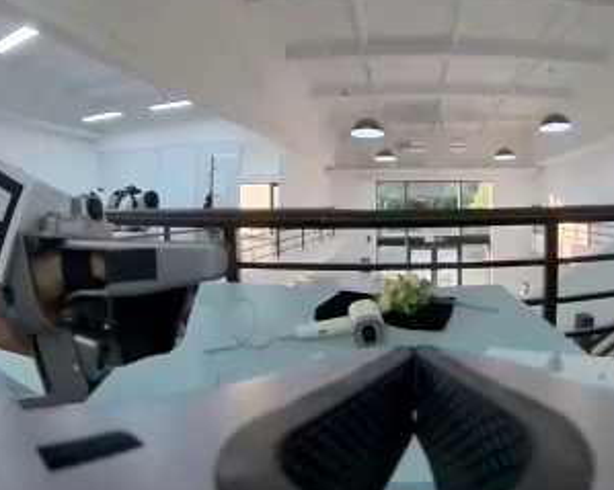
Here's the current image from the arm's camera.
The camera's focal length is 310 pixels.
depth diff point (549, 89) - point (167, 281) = 408 centimeters
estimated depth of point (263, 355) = 63 centimeters
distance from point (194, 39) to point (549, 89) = 617 centimeters
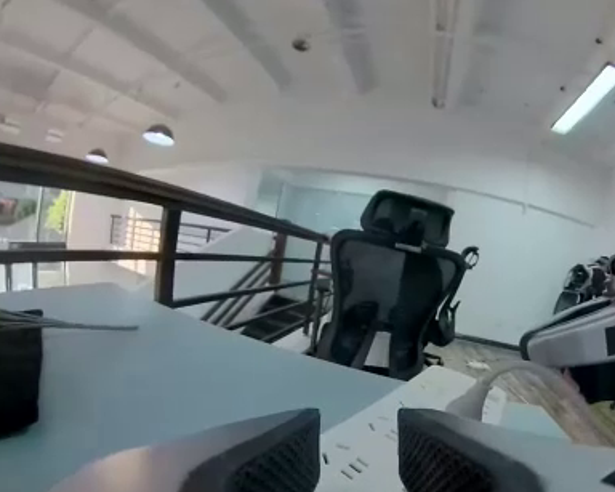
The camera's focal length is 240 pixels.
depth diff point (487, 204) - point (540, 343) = 279 centimeters
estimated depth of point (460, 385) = 18 centimeters
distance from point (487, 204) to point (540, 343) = 375 centimeters
